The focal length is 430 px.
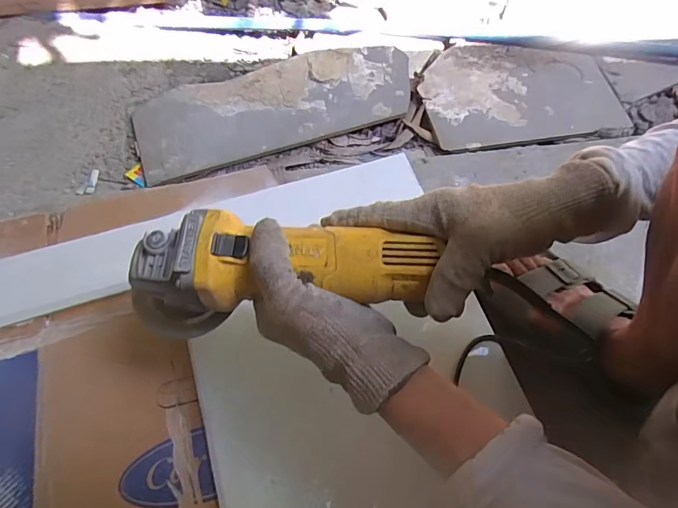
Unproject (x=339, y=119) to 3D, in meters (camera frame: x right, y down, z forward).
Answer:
(0.001, -0.214, 0.678)

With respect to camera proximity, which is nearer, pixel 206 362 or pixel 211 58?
pixel 206 362

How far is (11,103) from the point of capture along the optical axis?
0.683 m

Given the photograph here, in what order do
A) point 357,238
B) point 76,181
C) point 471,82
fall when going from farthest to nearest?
point 471,82 > point 76,181 > point 357,238

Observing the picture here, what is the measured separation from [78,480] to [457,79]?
768 millimetres

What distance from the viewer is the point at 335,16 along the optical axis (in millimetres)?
793

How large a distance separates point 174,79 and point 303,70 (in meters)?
0.216

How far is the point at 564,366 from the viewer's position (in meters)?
0.460

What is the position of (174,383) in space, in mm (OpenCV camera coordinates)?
(-188, 147, 485)

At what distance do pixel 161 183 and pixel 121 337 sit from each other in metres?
0.239

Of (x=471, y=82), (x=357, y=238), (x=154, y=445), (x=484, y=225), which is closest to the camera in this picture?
(x=484, y=225)

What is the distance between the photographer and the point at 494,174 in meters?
0.626

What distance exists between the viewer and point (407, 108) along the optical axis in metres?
0.693

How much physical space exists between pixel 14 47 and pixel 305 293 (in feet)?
2.597

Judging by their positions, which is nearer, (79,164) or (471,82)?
(79,164)

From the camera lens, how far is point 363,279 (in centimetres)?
29.9

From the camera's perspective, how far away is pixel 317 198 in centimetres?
59.4

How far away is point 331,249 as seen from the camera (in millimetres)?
304

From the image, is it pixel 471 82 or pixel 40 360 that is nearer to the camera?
pixel 40 360

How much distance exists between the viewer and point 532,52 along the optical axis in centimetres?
76.3

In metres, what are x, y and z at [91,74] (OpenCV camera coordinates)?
(-0.417, -0.301, 0.716)

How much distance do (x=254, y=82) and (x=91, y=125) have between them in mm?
263

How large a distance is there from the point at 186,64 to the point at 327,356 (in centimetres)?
65.4
